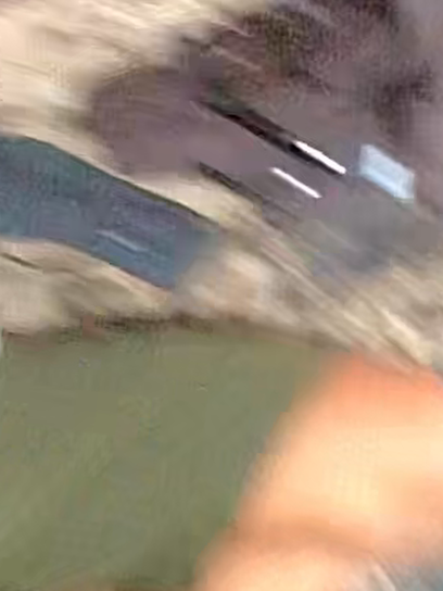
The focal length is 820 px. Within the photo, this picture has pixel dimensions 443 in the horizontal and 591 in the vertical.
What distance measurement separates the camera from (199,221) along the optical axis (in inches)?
26.21

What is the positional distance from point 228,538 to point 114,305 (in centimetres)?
24.9

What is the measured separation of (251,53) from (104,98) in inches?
5.18

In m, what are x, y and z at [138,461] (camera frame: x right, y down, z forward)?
(-0.053, 0.104, 0.514)

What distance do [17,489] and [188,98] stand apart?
1.165 ft

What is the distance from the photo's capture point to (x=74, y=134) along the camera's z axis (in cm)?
70.3

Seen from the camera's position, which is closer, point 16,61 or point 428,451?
point 428,451

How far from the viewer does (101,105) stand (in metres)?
0.71

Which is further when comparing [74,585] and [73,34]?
[73,34]

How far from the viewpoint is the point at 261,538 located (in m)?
0.47

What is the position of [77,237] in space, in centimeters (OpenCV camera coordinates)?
(-11.8, -4.8, 66.4)

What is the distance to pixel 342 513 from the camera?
17.63 inches

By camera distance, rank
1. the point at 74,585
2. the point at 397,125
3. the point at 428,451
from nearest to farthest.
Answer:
the point at 428,451, the point at 74,585, the point at 397,125

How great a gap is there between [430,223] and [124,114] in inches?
10.64

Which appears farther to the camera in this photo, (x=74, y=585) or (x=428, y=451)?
(x=74, y=585)

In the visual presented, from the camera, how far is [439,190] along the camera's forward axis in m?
0.65

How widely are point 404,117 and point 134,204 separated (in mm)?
224

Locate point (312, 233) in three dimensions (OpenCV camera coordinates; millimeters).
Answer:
(71, -50, 657)

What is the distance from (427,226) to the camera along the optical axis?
2.119 feet

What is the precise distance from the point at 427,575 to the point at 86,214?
0.38 metres

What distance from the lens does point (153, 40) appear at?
72.8 cm

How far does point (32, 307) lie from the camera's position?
0.67 meters

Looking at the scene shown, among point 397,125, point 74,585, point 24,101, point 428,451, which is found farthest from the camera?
point 24,101
